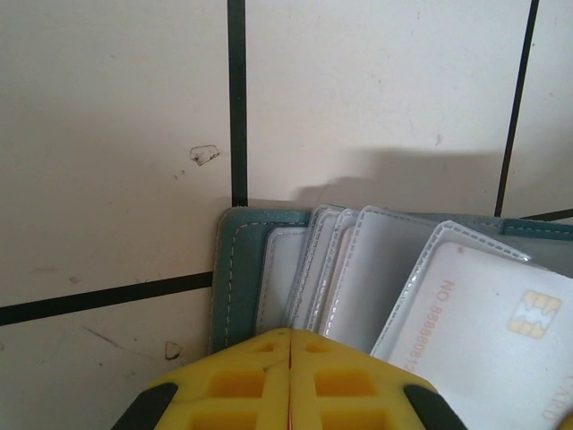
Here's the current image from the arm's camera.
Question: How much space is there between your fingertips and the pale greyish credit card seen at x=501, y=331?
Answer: About 5.1cm

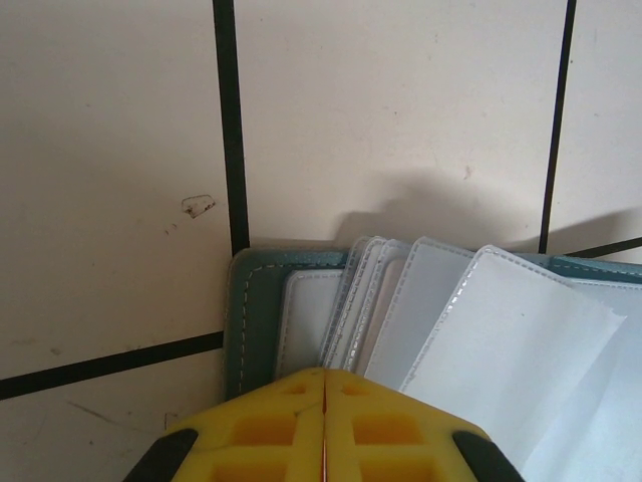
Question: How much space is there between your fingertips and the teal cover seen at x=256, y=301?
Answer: About 2.7cm

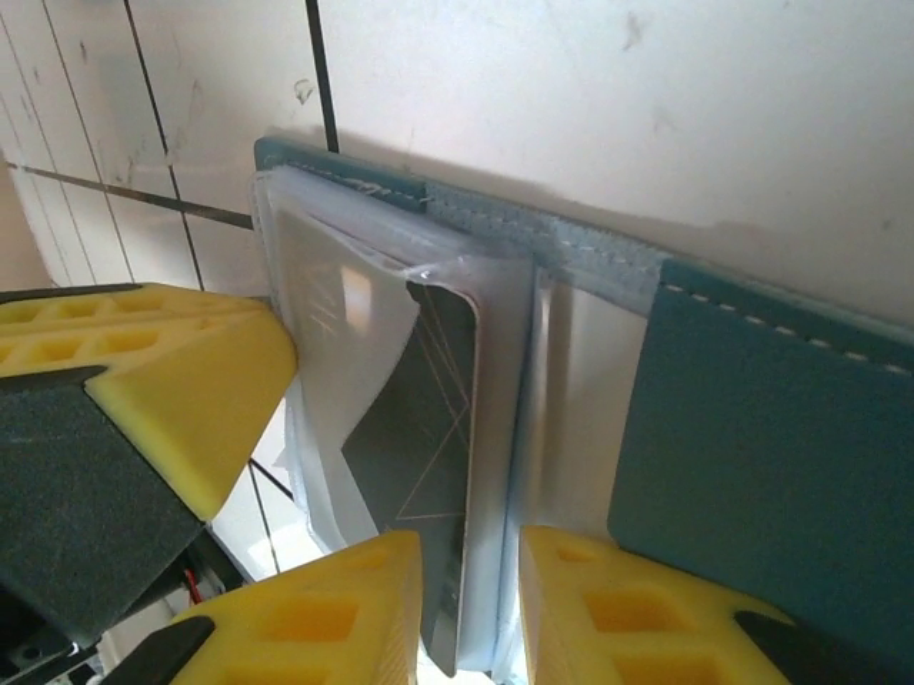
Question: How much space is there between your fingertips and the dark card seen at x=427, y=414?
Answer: About 2.4cm

